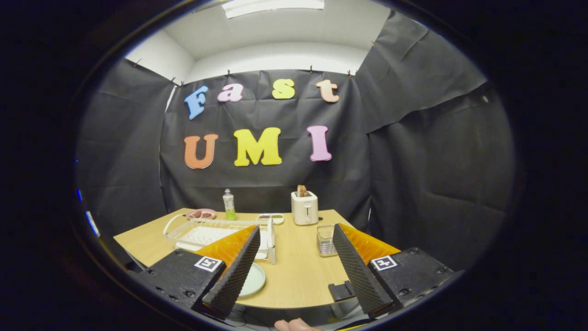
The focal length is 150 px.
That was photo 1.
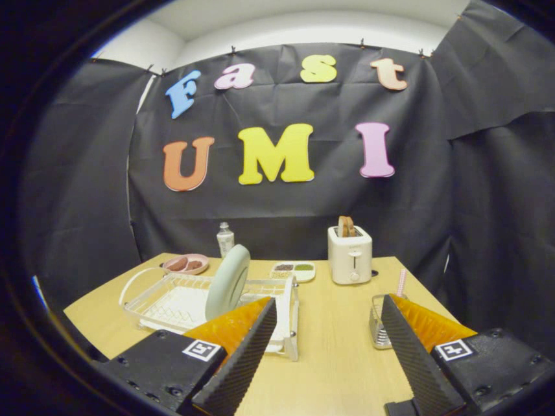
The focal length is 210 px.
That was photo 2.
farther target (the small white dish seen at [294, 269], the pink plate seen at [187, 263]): the pink plate
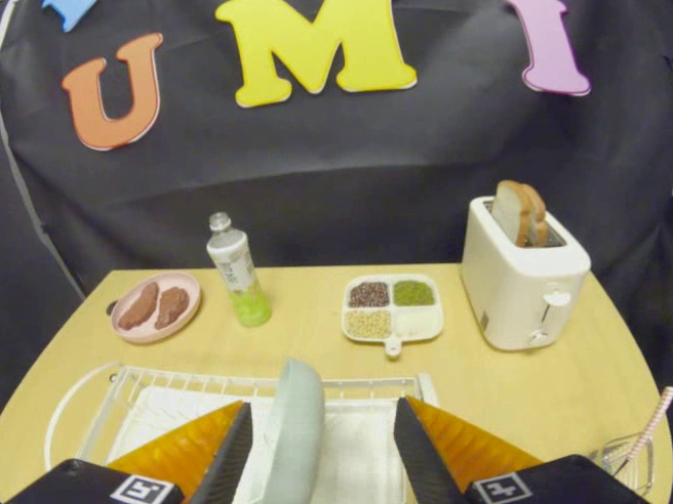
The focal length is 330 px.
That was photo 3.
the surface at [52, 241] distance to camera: 753 millimeters
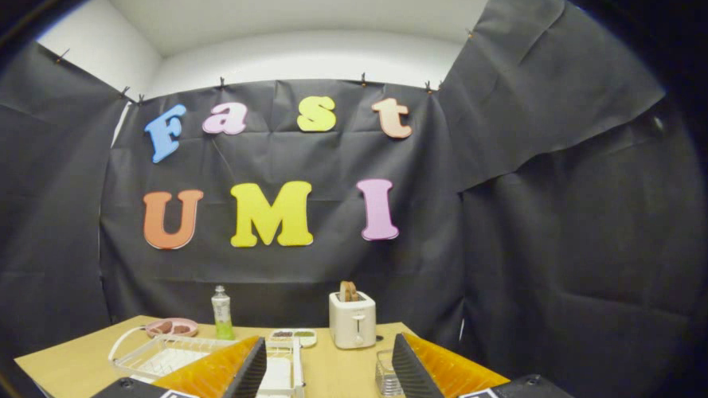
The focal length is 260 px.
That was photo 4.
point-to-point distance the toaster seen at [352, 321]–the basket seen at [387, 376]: 302 millimeters
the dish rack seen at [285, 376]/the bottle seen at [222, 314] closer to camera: the dish rack
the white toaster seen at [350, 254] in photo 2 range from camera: 577 millimeters
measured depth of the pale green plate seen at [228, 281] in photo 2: 350 millimeters
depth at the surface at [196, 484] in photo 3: 72 millimeters
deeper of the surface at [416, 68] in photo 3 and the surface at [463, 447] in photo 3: the surface at [416, 68] in photo 3
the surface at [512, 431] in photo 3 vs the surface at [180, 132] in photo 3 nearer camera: the surface at [512, 431] in photo 3
